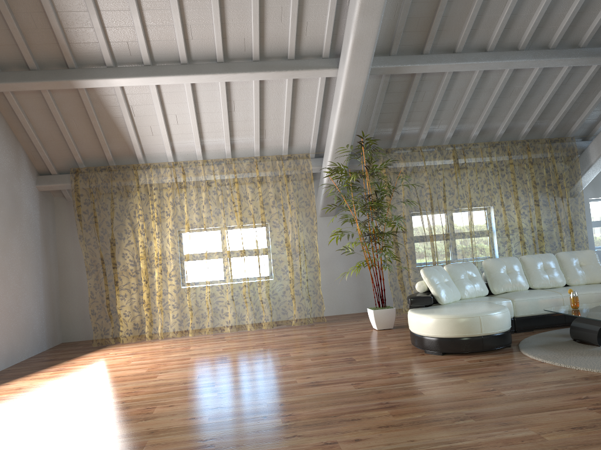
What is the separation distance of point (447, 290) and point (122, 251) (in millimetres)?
12658

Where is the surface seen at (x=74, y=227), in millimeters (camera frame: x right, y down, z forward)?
(-3585, 33, 8246)

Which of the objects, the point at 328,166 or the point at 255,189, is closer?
the point at 328,166

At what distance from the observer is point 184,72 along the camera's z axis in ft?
20.0

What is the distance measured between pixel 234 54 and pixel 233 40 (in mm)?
201

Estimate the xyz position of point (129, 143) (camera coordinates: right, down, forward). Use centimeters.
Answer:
(-242, -116, 737)

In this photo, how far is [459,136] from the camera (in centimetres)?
824

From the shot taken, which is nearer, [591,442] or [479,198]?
[591,442]

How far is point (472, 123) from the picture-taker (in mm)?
7985

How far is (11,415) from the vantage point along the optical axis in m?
3.97

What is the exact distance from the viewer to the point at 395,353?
5055 millimetres

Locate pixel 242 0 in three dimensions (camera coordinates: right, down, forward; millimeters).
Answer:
(-632, -2428, 5630)

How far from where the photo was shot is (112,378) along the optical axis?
16.5 ft

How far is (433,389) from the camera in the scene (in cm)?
369

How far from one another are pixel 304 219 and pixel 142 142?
286 inches

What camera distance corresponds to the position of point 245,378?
4.53m

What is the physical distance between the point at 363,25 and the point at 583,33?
327 cm

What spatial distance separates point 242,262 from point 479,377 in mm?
17425

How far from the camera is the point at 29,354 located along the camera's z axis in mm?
6855

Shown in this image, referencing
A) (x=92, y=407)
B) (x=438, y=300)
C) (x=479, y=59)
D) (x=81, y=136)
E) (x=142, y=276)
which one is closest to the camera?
(x=92, y=407)

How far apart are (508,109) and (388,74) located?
2.42 m

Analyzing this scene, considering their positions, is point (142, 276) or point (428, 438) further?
point (142, 276)

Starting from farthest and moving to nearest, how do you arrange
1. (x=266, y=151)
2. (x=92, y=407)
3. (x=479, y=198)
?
(x=479, y=198), (x=266, y=151), (x=92, y=407)
